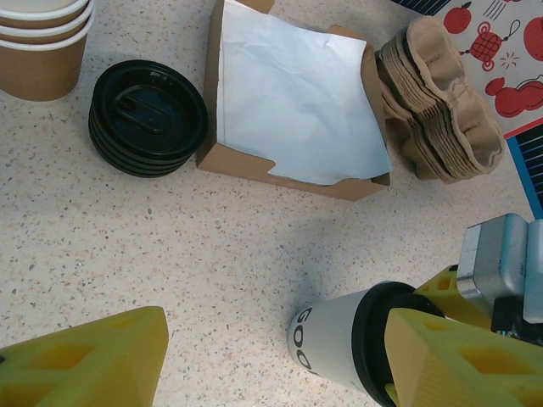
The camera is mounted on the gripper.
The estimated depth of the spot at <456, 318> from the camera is 241 millimetres.
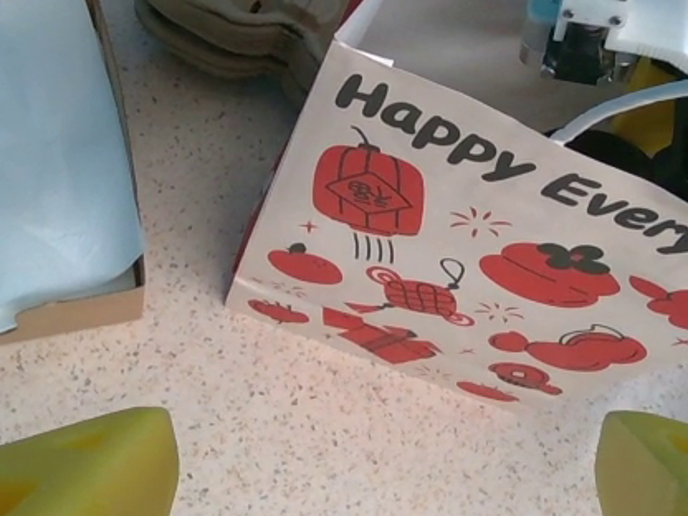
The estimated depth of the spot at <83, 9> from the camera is 407 millimetres.
